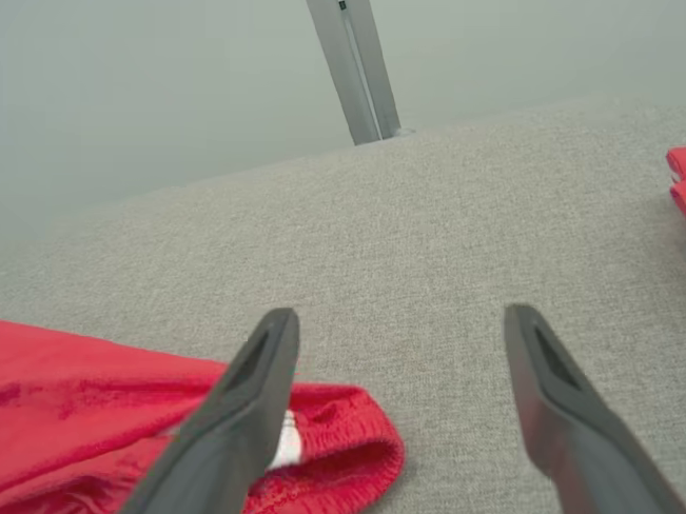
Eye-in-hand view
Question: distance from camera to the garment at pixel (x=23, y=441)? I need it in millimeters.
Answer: 201

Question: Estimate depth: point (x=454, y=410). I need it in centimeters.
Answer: 20.0

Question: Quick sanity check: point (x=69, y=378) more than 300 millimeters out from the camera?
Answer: No

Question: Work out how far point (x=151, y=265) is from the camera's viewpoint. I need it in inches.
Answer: 14.0

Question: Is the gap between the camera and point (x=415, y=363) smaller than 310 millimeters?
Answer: Yes

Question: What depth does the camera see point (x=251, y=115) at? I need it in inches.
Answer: 28.8

